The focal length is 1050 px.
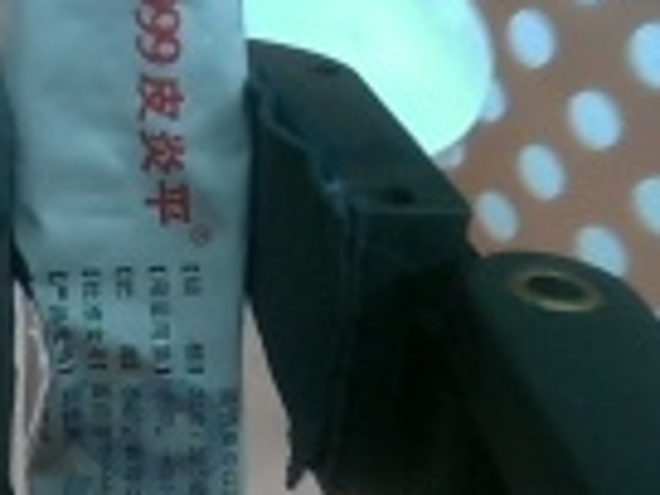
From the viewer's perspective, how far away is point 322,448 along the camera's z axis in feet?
0.297

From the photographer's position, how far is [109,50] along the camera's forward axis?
0.094 meters

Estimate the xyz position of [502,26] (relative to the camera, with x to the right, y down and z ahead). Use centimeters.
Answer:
(2.5, -3.3, 16.8)

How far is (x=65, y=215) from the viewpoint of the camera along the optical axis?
9.5 cm

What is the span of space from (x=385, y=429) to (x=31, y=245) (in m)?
0.035

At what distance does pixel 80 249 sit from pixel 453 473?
0.122 feet

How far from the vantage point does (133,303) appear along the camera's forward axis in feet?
0.314

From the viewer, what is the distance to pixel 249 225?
101mm

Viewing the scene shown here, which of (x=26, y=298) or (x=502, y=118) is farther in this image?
(x=502, y=118)

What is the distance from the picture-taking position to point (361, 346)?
0.285 ft

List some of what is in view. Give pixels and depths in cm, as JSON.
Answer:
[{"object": "white ointment tube", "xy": [118, 254], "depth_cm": 9.5}]

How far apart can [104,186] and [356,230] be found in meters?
0.025

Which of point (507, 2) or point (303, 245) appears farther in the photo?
point (507, 2)

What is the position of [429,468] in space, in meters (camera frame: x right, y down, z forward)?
(0.007, 0.018, 0.089)

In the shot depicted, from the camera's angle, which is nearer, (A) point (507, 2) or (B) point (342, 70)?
(B) point (342, 70)

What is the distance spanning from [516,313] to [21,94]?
4.8 cm

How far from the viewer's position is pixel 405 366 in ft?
0.291

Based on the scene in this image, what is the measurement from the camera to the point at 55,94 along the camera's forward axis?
94 millimetres
